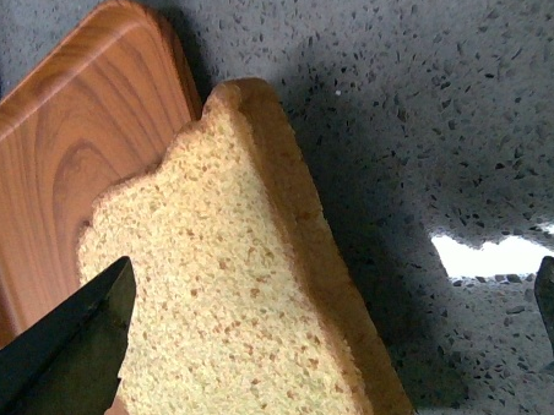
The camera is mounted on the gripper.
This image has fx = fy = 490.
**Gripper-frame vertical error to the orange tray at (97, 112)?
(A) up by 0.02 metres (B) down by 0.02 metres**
B

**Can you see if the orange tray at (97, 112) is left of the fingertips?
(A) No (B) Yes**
B

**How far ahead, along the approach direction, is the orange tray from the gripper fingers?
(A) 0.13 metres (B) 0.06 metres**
A

